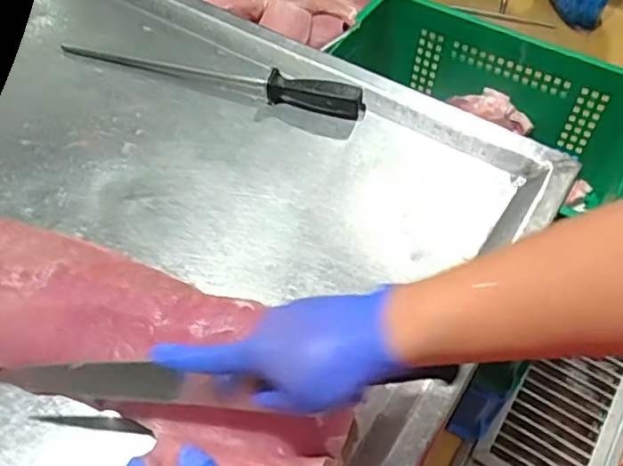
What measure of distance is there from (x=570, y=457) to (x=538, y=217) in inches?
37.36

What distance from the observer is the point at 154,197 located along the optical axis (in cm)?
70.5

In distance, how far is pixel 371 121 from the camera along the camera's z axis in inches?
30.49

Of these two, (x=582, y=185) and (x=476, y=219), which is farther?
(x=582, y=185)

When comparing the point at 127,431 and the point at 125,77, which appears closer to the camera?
the point at 127,431

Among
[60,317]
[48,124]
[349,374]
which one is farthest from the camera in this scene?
[48,124]

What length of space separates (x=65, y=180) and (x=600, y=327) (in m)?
0.585

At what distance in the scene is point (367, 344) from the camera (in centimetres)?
38.7

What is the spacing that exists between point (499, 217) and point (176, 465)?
0.443 meters

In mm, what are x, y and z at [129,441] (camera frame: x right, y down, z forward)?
(-154, 177, 530)

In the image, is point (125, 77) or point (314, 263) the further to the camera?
point (125, 77)

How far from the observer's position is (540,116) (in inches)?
44.16

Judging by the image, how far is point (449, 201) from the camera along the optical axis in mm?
710

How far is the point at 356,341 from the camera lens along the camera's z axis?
39.0 centimetres

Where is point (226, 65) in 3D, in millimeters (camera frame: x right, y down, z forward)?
(-115, -226, 843)

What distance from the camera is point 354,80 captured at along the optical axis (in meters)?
0.792

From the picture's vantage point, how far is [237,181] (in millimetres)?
723

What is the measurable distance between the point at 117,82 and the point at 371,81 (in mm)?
327

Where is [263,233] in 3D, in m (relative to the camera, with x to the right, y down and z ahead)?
(-0.051, 0.000, 0.673)

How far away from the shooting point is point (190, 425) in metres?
0.503

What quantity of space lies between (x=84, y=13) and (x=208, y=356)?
2.127 ft

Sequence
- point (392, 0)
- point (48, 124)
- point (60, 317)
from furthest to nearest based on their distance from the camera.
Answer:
point (392, 0) → point (48, 124) → point (60, 317)

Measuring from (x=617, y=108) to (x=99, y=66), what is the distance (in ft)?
2.701
